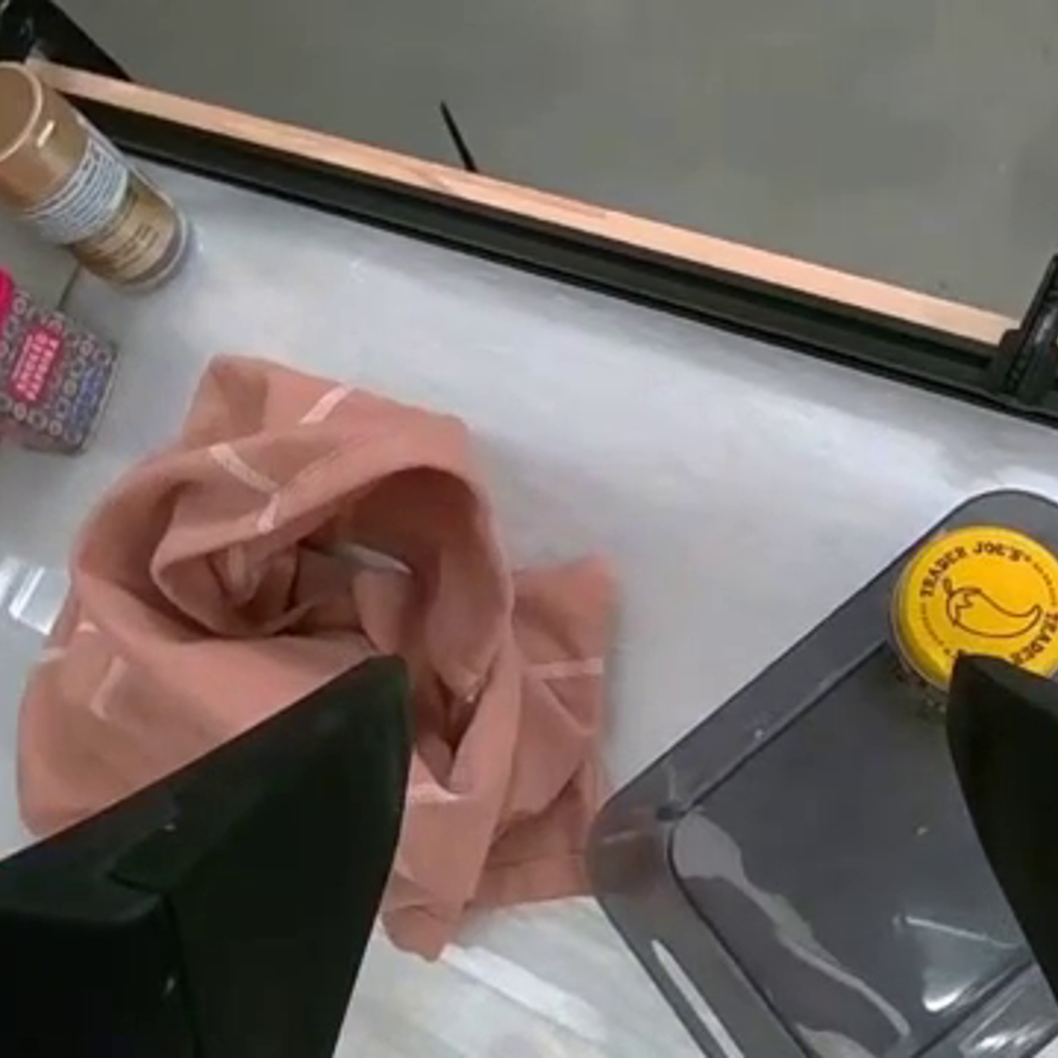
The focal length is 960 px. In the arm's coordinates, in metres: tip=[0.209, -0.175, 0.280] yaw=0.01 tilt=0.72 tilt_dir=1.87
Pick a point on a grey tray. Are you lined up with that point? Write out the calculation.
Grey tray: at (877, 853)
Where the gripper would land if lowered straight down: (805, 805)
Offset right in the picture: about 0.026 m
Offset up in the picture: about -0.018 m
Picture right, in the arm's axes = (cos(yaw), sin(yaw)) = (cos(0.01), sin(0.01)) = (1.000, 0.010)
Picture up, in the arm's axes = (-sin(yaw), cos(yaw)) = (-0.010, 1.000)
Move = offset right * picture right + offset up * picture up = 0.026 * (1.000, 0.010) + (-0.018) * (-0.010, 1.000) = (0.026, -0.018) m
Goal = tip + move = (0.209, -0.175) + (0.026, -0.018) = (0.235, -0.193) m
Distance to move = sqrt(0.026^2 + (-0.018)^2) = 0.032 m
Lined up (within 0.02 m)? 0.032 >= 0.02, so no
